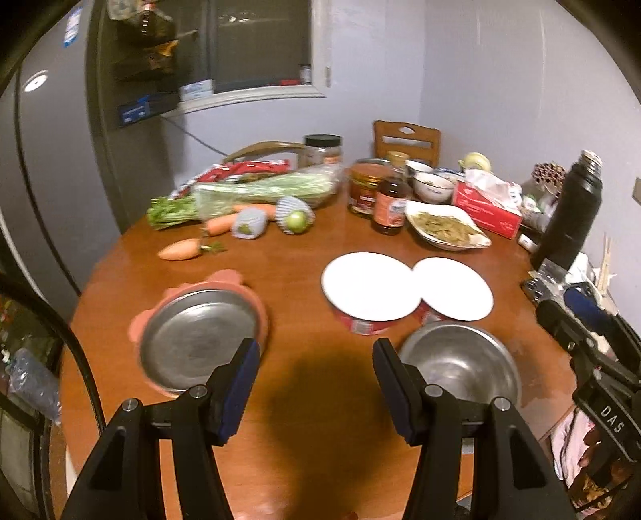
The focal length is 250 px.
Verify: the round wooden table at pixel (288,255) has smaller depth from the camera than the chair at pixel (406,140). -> Yes.
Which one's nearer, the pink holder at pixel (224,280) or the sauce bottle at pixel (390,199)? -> pink holder
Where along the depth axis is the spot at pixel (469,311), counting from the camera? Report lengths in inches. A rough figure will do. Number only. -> 10
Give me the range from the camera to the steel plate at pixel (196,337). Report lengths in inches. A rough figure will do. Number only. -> 10
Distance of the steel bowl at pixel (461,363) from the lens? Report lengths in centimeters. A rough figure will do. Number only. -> 24
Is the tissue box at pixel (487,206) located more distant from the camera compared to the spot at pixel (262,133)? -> No.
